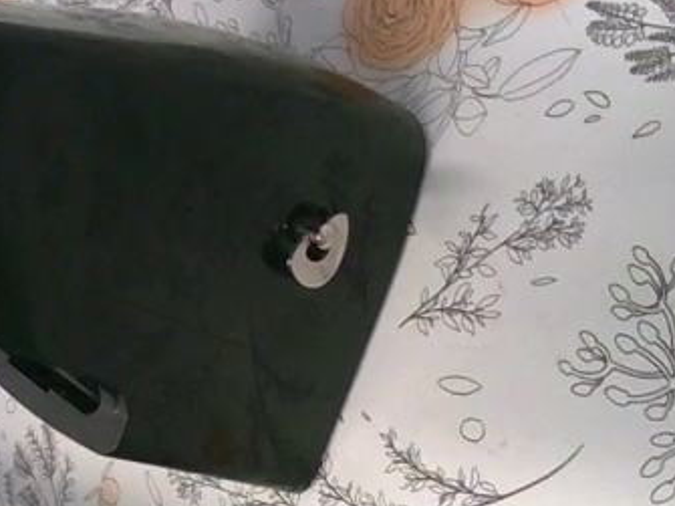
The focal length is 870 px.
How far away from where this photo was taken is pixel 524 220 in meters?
0.209

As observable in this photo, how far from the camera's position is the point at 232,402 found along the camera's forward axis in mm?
200

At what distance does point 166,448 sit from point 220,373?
0.021 meters

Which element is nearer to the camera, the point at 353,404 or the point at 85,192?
the point at 85,192

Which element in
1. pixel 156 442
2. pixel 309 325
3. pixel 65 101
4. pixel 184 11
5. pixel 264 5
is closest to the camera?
pixel 65 101

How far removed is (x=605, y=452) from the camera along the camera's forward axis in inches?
7.33

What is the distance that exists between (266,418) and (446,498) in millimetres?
47

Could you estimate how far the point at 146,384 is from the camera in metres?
0.183

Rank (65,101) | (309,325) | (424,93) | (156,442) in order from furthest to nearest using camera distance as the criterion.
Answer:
(424,93) > (309,325) > (156,442) > (65,101)

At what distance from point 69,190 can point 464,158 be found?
0.103m

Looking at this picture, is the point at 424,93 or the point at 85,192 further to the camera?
the point at 424,93

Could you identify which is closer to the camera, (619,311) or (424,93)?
(619,311)

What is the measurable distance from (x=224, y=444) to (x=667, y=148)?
118mm

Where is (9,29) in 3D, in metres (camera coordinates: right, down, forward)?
(-0.057, -0.038, 0.148)

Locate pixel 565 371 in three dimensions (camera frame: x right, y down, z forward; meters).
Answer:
(0.050, 0.027, 0.195)

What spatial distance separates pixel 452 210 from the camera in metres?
0.221

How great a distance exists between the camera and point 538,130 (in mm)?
212

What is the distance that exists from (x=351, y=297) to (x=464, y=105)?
5.6cm

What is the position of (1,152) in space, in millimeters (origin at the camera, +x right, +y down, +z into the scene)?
(-60, -18, 151)

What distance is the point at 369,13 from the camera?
0.250 meters

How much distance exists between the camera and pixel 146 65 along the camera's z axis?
0.166 meters

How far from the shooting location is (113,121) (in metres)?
0.163

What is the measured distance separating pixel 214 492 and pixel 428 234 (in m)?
0.099
